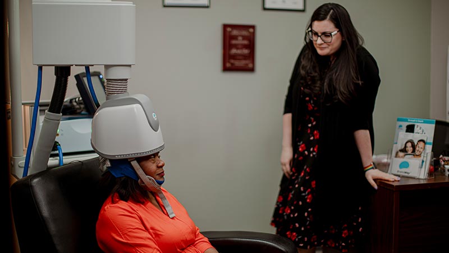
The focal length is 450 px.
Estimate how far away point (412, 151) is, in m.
2.467
